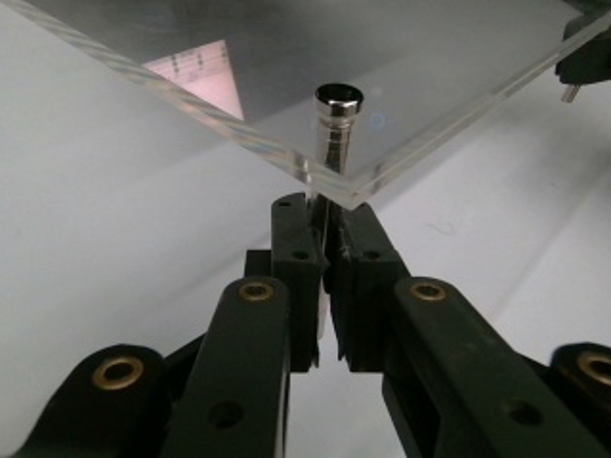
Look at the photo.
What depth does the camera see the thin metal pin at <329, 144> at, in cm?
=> ~8.7 centimetres
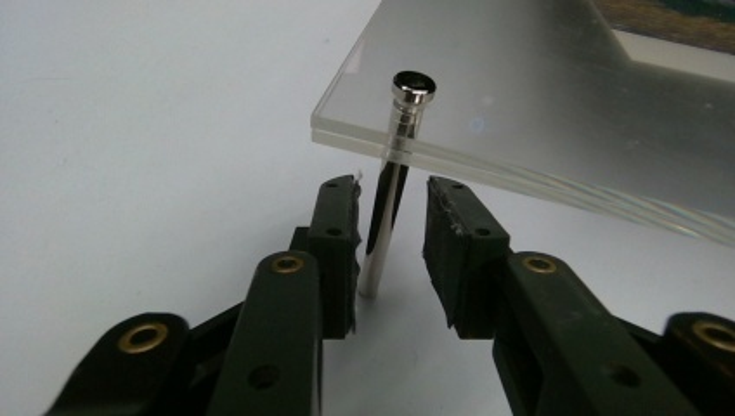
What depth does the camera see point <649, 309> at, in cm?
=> ~12.4 centimetres
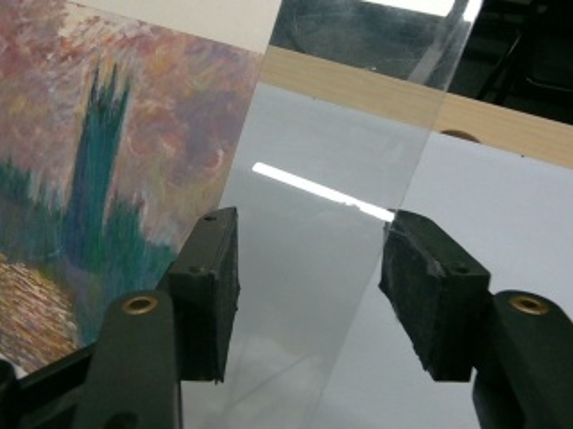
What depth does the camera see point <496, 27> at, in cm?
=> ~171.4 centimetres
